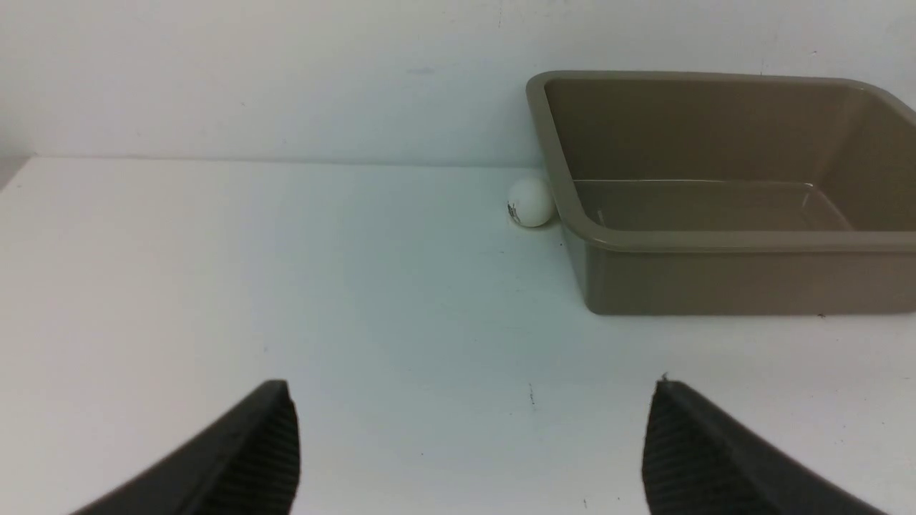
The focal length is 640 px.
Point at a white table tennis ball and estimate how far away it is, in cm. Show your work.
Pixel: (529, 192)
Edge pixels: (530, 177), (530, 227)
Size in the image = 227 - 177 = 50 px
Physical size ~ 4.0 cm
Depth = focal length * physical size / size in the image = 640 * 4.0 / 50 = 51.2 cm
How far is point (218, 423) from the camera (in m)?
0.097
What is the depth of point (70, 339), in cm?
41.1
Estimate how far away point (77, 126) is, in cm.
54.9
